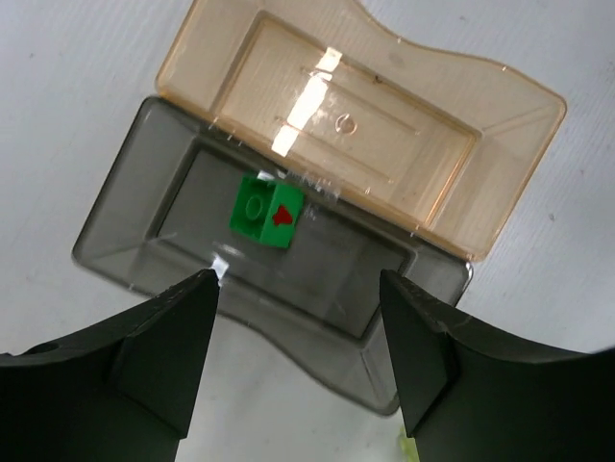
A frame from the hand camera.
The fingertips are 7.7 centimeters off the tabletop.
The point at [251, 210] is 2.1 centimeters above the tabletop.
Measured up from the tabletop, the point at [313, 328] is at 0.0 centimeters.
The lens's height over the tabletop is 22.4 centimeters.
